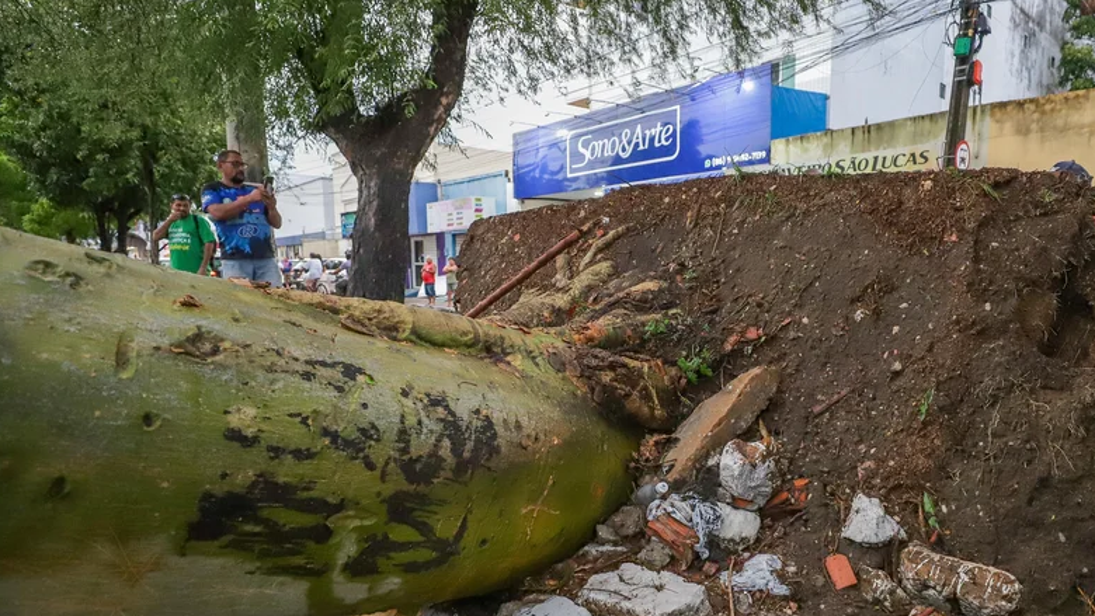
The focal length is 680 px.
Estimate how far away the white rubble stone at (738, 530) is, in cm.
250.8
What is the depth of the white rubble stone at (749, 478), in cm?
261.5
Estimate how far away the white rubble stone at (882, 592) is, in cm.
214.1
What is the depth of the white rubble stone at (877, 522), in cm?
227.3
